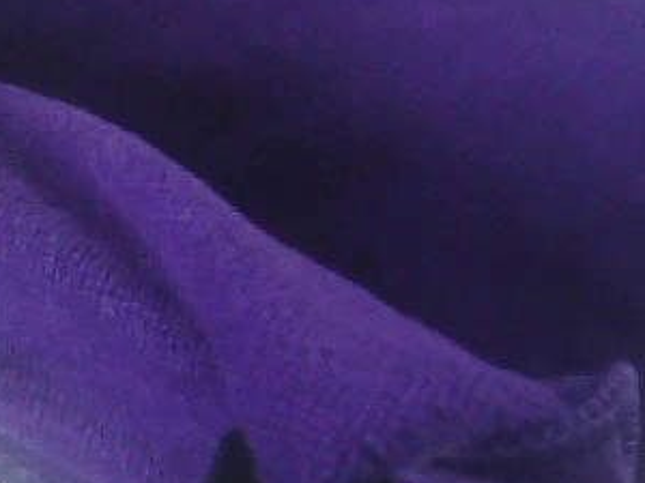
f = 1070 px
**how far away is the spot at pixel <570, 76> from the camera in this shot**
180 millimeters.

**How much extra depth does the spot at pixel <508, 280> have over the spot at pixel <357, 466>?**
81 millimeters.

**What's the distance from my viewpoint to the spot at pixel <259, 134>?**
192 millimeters.

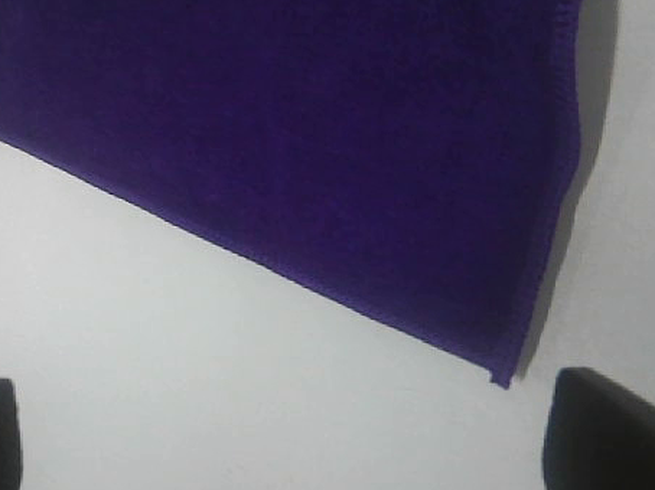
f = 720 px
**how far away is the spot at pixel <302, 313> from the camera in this shot**
224 millimeters.

**How much extra depth does the spot at pixel <251, 438> have over the spot at pixel <543, 375>?**
55 millimeters.

**What's the distance from my viewpoint to the spot at pixel <56, 437>?**
303 millimeters.

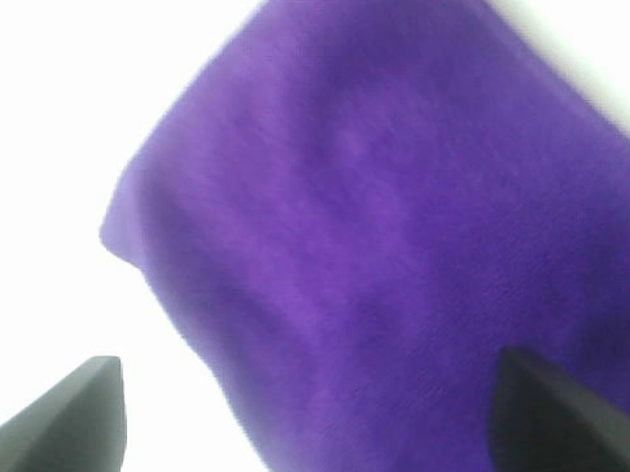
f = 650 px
**how far away is the spot at pixel <432, 57> from the camera in this shot**
167 millimeters.

**What's the distance from my viewpoint to the spot at pixel <433, 199>?**
172 millimeters.

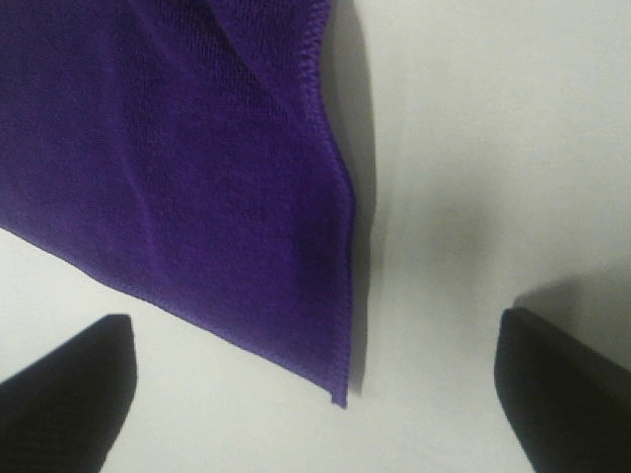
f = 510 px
**how far away is the spot at pixel <565, 440> from the camera in this shot**
96 millimeters.

**What's the distance from my viewpoint to the spot at pixel <225, 256>?**
153 millimeters.

